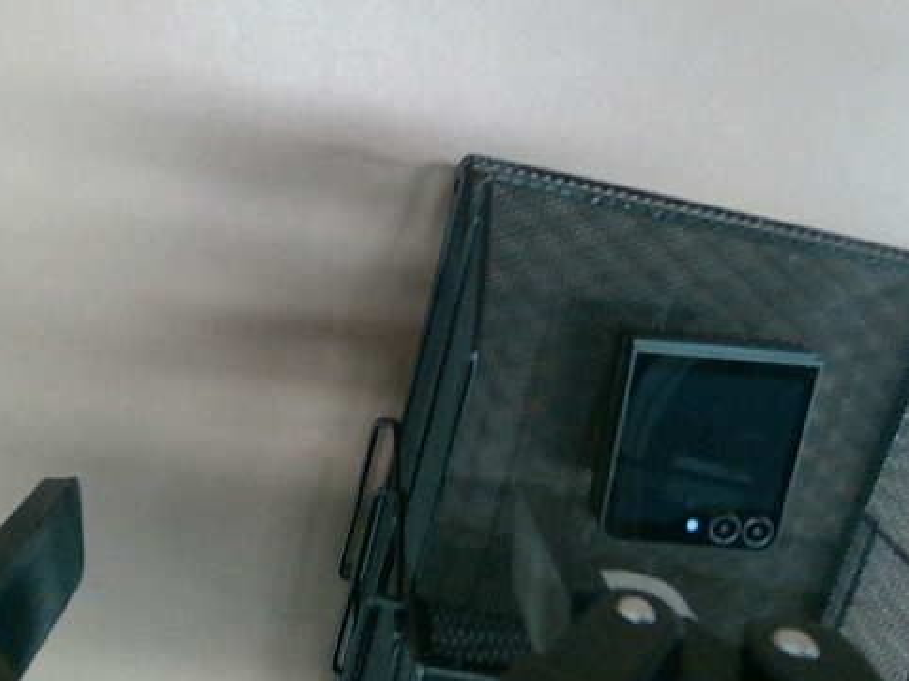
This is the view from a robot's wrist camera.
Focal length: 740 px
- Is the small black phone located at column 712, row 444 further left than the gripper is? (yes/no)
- No
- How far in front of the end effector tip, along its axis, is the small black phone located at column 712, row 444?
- 11.0 centimeters
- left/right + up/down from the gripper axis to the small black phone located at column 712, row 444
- 14.8 centimeters to the right, then 3.4 centimeters down
